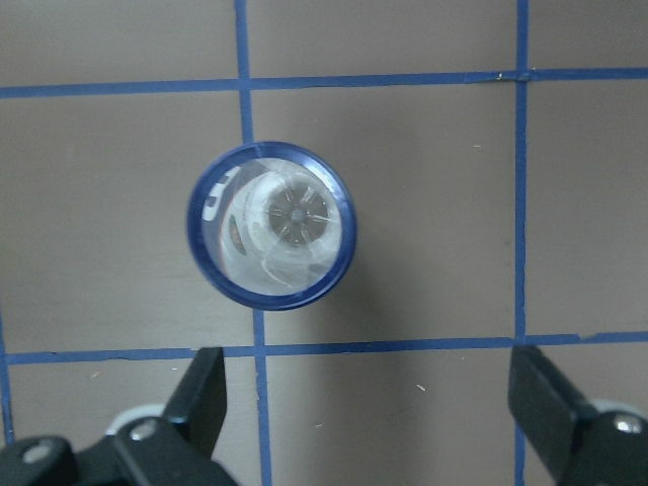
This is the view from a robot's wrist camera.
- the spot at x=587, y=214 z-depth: 0.430 meters
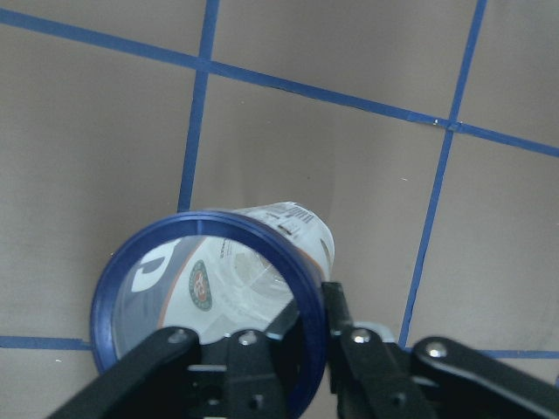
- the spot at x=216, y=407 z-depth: 0.109 meters
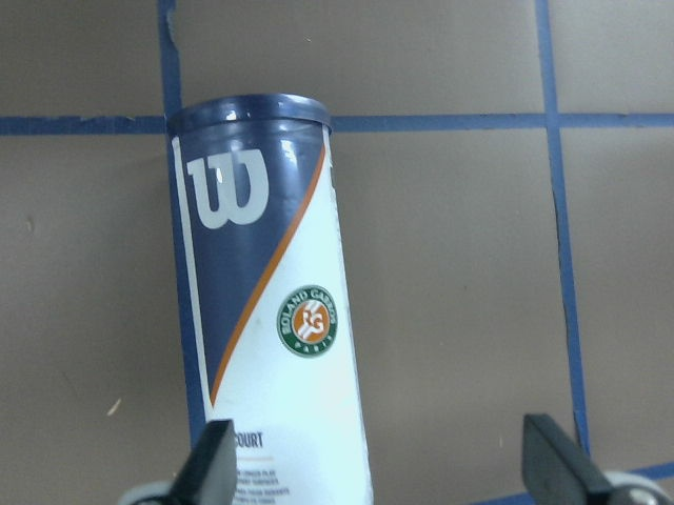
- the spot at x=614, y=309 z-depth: 0.333 meters
